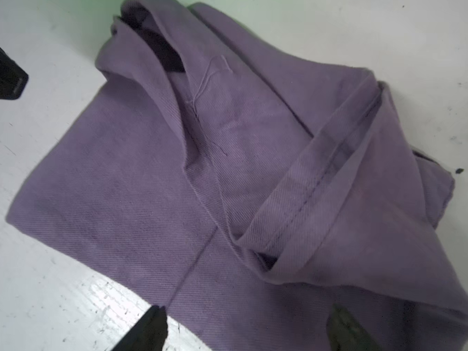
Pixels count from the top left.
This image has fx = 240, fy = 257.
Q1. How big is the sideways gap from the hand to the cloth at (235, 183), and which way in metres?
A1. Left 0.007 m.

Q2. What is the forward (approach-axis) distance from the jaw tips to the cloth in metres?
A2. 0.100 m.

